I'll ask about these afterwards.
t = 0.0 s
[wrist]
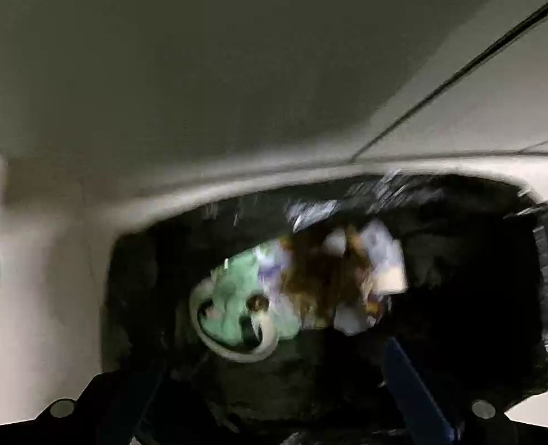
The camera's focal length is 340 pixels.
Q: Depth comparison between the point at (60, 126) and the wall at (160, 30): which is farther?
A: the point at (60, 126)
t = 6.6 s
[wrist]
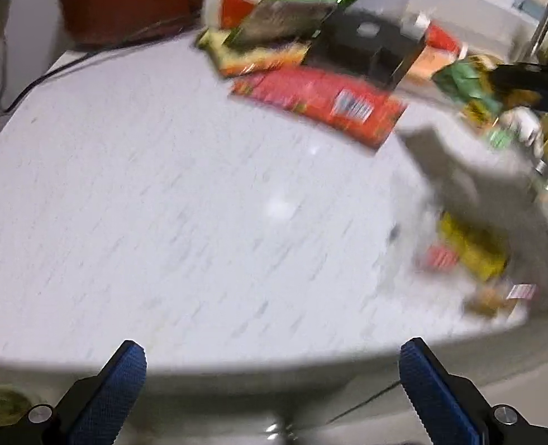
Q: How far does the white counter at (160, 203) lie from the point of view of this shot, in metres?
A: 0.197 meters
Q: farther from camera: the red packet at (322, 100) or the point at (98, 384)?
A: the red packet at (322, 100)
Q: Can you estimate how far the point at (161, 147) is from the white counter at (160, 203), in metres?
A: 0.055 meters
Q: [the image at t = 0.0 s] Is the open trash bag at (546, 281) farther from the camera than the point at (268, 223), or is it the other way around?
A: the open trash bag at (546, 281)
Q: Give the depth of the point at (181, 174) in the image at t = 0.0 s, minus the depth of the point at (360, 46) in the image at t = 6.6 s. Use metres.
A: 0.212 meters
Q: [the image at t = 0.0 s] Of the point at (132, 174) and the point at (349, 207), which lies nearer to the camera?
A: the point at (349, 207)
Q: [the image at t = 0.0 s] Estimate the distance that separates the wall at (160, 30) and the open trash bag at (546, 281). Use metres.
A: 0.368 meters
